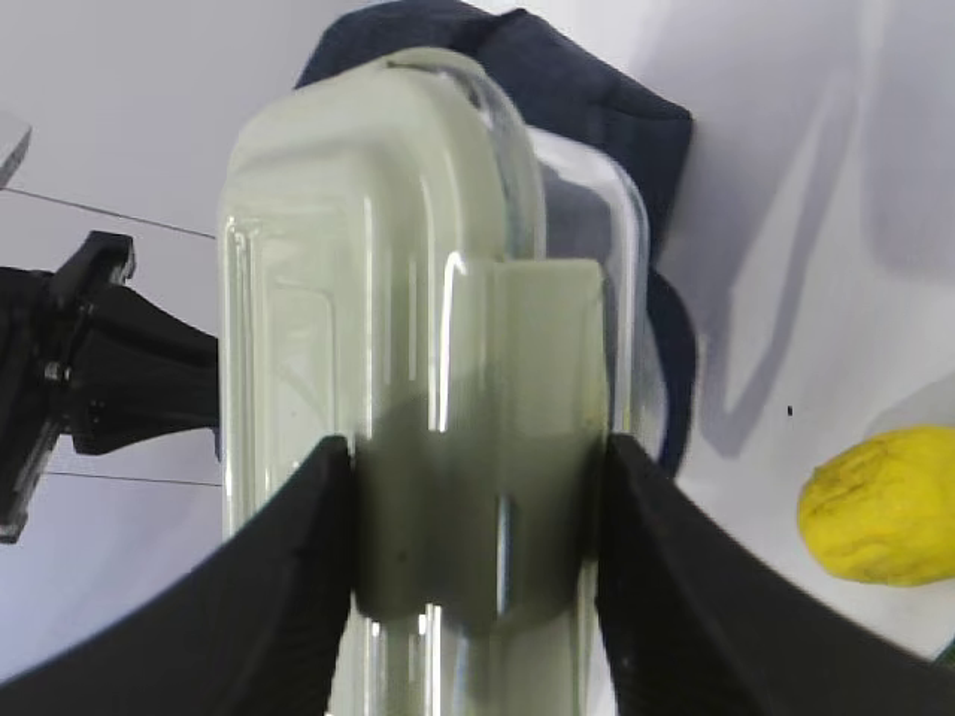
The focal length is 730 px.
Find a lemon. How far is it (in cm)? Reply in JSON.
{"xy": [876, 507], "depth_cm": 23.1}
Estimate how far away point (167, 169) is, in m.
0.930
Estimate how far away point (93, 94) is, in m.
0.875
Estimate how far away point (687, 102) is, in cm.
39.7
